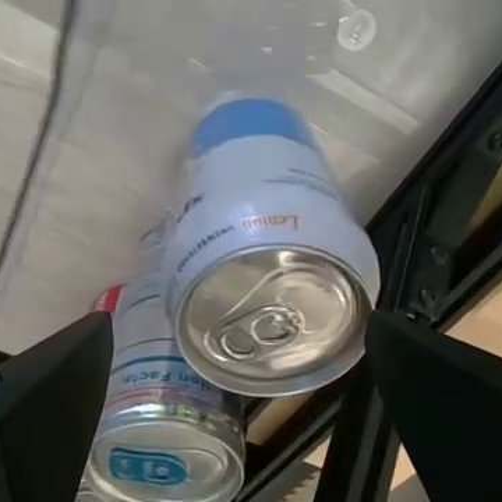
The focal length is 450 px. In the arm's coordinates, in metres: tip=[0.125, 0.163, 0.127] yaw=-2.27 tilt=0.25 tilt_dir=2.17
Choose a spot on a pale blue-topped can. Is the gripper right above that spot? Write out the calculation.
Pale blue-topped can: pixel (271, 272)
Where the gripper would land: (245, 293)
Error right in the image ~ 0.006 m
Error up in the image ~ 0.007 m
Image right, in the arm's axes = (cos(yaw), sin(yaw)) = (cos(-2.27), sin(-2.27)) = (-0.644, -0.765)
Image up, in the arm's axes = (-sin(yaw), cos(yaw)) = (0.765, -0.644)
Move = error right * image right + error up * image up = 0.006 * (-0.644, -0.765) + 0.007 * (0.765, -0.644) = (0.001, -0.009) m
New position = tip + move = (0.125, 0.163) + (0.001, -0.009) = (0.126, 0.154) m
Distance to move = sqrt(0.001**2 + (-0.009)**2) = 0.009 m
Lined up (within 0.02 m)? 0.009 < 0.02, so yes
